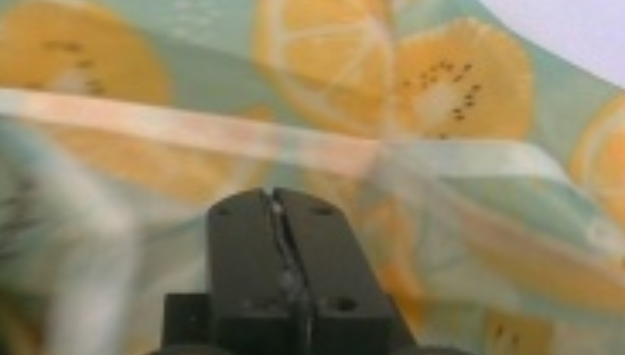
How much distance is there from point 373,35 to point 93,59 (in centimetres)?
5.8

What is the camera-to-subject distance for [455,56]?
172 mm

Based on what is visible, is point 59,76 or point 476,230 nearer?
point 476,230

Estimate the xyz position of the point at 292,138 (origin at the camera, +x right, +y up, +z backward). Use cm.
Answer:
(-0.4, 0.7, -14.2)

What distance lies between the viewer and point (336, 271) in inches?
3.47

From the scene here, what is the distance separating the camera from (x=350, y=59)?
14.7cm

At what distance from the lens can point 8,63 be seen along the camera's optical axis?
155mm

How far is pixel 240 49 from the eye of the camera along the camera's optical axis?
0.148m

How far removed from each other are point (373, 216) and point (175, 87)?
0.170ft

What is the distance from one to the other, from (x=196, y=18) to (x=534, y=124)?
70 millimetres

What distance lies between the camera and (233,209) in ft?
0.359

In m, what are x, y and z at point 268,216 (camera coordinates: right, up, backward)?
(-0.007, -0.006, -0.108)

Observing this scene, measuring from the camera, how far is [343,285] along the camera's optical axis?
0.280ft

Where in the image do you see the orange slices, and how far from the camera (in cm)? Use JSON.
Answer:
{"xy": [373, 22], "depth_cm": 15.1}

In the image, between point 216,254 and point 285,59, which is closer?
point 216,254

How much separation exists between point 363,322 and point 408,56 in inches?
4.25

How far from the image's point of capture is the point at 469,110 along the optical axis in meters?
0.163
